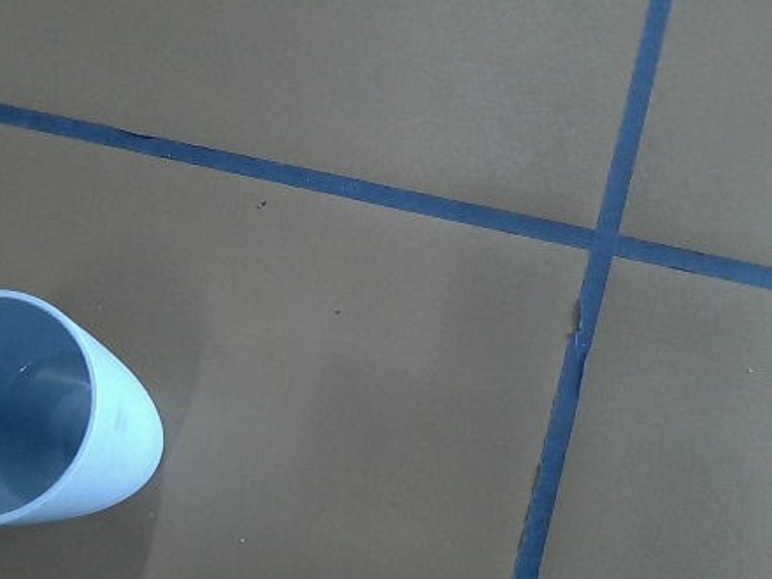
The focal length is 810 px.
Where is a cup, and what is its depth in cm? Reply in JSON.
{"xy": [11, 420], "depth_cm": 34.8}
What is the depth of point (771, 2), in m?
0.384
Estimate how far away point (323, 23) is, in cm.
40.2
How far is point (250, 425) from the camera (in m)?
0.369
